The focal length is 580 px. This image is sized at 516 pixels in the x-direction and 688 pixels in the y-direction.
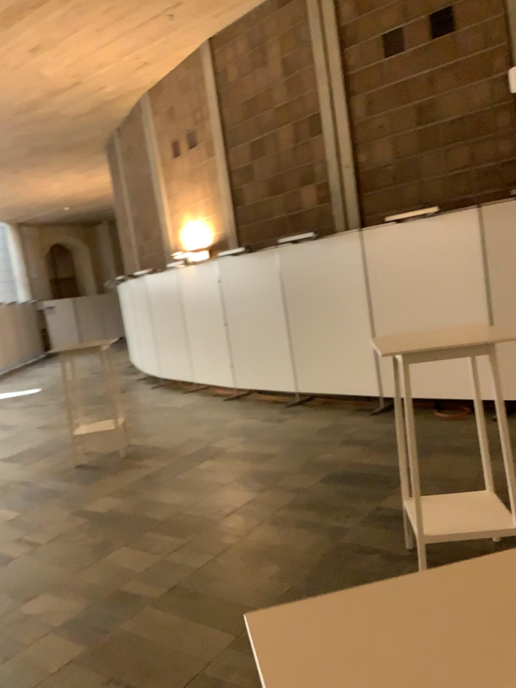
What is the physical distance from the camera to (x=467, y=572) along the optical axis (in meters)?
0.72

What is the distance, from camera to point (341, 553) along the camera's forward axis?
3.18 meters

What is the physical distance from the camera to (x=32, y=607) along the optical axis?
121 inches

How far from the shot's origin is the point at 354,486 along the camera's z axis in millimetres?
4094

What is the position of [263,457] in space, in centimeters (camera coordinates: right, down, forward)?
(6, 104, 498)

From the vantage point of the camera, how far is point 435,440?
4.77 metres

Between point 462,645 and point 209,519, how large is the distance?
3.46m

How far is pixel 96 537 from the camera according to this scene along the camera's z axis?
12.6 feet

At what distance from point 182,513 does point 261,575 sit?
1.09 meters

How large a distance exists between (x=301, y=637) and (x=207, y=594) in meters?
2.55

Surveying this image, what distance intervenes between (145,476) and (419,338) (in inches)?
118

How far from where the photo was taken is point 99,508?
4.37 m

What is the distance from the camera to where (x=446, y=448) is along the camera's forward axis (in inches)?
178

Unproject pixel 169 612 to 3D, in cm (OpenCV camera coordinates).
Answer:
(-43, 136, 283)

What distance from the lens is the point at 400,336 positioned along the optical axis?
2.86 meters

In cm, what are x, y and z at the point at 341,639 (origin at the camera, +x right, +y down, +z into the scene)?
(9, 33, 63)
